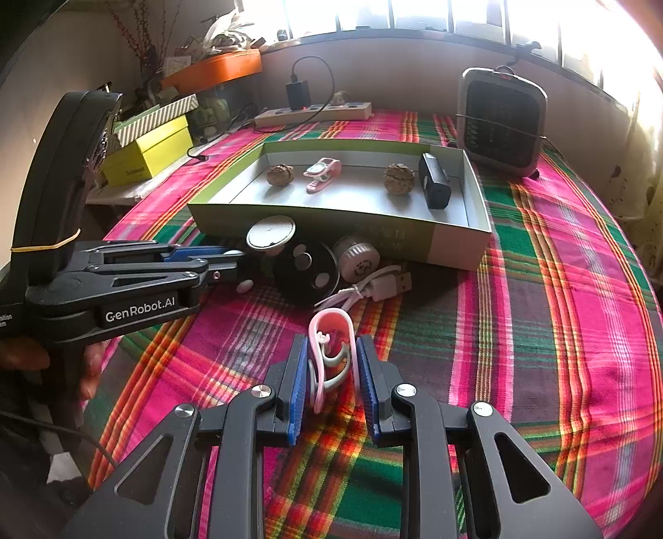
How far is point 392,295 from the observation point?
0.15 metres

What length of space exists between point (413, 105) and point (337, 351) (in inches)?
23.95

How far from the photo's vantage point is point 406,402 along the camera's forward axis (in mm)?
72

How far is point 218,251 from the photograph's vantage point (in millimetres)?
171

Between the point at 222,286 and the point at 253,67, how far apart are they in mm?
653

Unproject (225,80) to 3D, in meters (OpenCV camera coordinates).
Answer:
(-0.248, -0.473, 0.436)

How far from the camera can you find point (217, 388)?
0.415ft

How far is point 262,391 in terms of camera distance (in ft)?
0.26

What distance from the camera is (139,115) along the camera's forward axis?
35.0 cm

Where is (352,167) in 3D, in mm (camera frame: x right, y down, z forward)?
(27, -127, 274)

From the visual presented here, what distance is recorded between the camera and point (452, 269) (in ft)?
0.54

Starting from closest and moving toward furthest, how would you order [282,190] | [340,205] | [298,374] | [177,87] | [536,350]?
[298,374] → [536,350] → [340,205] → [282,190] → [177,87]

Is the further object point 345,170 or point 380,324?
point 345,170

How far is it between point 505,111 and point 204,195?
345 mm

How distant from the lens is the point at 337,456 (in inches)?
3.85

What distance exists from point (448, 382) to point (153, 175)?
591 mm

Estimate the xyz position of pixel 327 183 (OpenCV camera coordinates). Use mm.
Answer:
(-2, -98, 253)

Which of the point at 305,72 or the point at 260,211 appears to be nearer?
the point at 260,211

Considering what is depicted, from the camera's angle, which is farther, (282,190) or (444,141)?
(444,141)

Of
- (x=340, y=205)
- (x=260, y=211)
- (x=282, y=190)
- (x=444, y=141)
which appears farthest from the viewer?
(x=444, y=141)

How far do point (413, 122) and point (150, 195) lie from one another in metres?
0.50

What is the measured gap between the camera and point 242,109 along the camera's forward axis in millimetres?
560

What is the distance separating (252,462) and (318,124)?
0.52 meters
